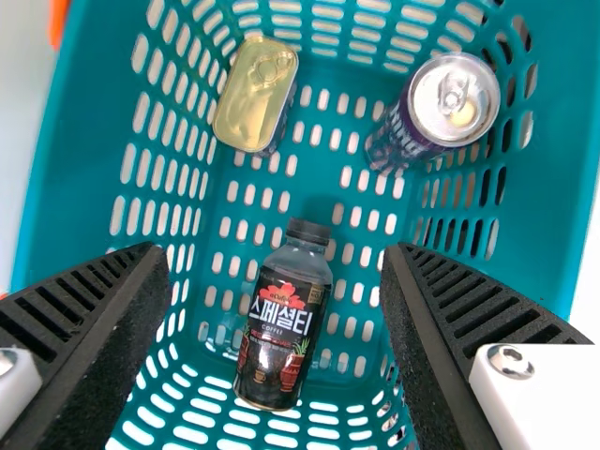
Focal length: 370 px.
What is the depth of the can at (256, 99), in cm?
32.5
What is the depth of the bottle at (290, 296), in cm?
31.0
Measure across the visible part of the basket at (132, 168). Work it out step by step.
Physical size ≈ 25.5 cm
Opposite edges: (22, 225), (585, 225)
Size in the image = 585 - 22 = 563 px
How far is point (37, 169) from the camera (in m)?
0.17
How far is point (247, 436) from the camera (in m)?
0.28
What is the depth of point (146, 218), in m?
0.26
